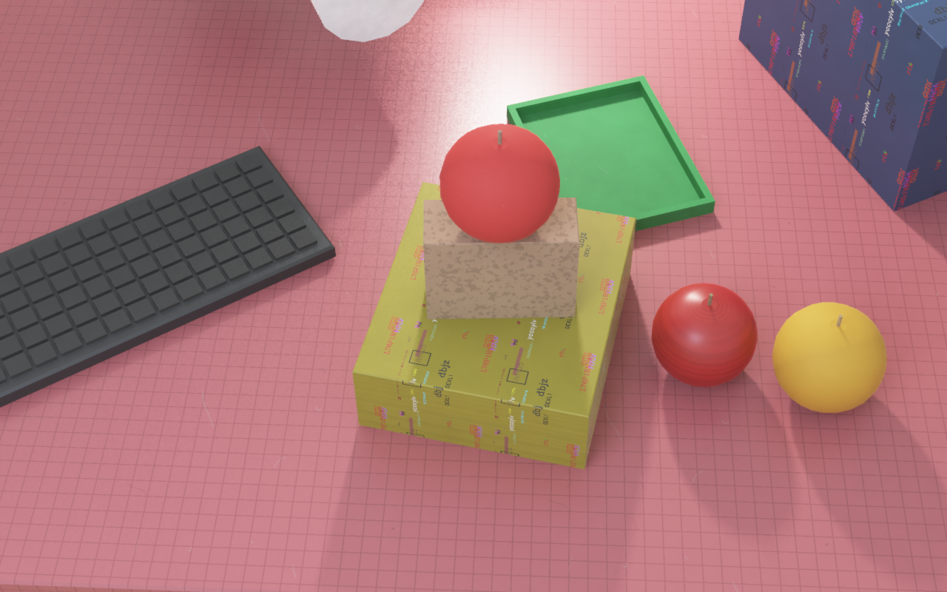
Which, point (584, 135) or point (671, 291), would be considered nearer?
point (671, 291)

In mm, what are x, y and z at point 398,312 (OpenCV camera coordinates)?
(-52, 11, 1017)

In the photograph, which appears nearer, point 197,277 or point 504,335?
point 504,335

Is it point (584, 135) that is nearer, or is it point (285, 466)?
point (285, 466)

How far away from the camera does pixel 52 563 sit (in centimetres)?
96.6

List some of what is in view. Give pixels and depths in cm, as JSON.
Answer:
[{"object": "keyboard", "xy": [149, 268], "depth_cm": 110.6}, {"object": "box", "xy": [501, 268], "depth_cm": 97.3}]

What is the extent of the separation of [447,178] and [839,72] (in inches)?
15.76

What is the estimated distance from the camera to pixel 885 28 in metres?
1.083

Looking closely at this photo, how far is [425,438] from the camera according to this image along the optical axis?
1.026 meters

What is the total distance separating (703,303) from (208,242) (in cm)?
37.8

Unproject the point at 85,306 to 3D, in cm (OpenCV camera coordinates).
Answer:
(-28.4, 0.8, 108.3)

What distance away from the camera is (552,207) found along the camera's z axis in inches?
36.53

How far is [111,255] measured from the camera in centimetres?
111.5

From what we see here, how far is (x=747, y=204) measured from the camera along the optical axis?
3.820 ft

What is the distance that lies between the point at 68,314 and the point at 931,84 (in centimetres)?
64.5

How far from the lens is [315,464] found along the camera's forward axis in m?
1.013

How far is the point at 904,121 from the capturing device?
1.102m

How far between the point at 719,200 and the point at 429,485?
1.131 ft
